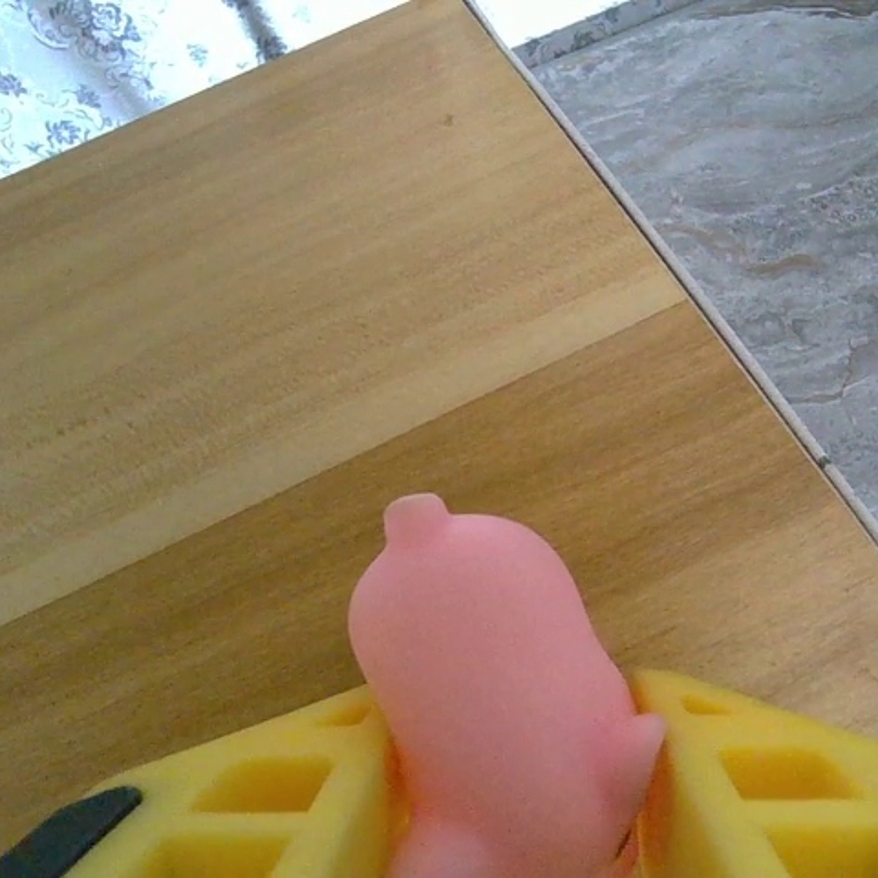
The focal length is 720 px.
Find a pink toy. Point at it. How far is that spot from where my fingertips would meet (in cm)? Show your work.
Where the fingertips would meet: at (526, 710), depth ≈ 9.3 cm
Pink toy: at (525, 749), depth ≈ 6.8 cm
Ahead = object depth - fingertip depth = 6.8 - 9.3 = -2.5 cm
Right of the fingertips ≈ 0.0 cm
Down from the fingertips ≈ -0.6 cm
Straight-line distance = √(ahead² + right² + down²) = √((-2.5)² + 0.0² + (-0.6)²) = 2.6 cm
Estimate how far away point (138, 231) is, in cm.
16.0
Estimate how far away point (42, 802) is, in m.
0.106
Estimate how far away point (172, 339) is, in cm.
14.4
